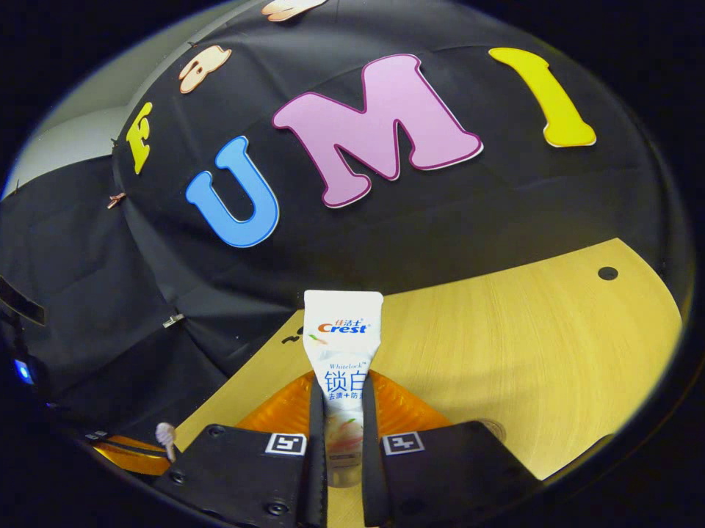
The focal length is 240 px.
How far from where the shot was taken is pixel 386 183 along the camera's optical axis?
1.520ft

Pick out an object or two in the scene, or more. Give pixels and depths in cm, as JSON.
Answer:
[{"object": "toothpaste", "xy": [342, 351], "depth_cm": 12.0}]

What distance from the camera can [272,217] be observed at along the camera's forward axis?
0.58 m

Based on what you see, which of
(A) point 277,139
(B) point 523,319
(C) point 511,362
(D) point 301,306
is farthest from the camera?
(D) point 301,306

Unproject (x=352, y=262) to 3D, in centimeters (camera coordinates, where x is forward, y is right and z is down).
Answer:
(61.3, 0.1, -0.5)

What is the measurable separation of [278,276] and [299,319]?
7.32 inches

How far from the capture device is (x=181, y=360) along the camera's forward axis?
73.2 cm

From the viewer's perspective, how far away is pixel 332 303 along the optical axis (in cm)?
13.5

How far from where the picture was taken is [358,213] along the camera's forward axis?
524 mm

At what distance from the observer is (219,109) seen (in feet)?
1.38

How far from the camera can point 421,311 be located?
1.692ft

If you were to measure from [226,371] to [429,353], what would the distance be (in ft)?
2.92

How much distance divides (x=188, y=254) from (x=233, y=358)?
507mm

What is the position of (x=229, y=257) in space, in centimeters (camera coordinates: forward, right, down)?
(68.6, -39.6, -2.8)

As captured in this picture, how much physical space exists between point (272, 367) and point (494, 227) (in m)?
0.67

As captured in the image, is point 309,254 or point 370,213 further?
point 309,254

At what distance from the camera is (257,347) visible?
2.575ft

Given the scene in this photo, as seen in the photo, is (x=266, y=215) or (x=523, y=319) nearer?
(x=523, y=319)
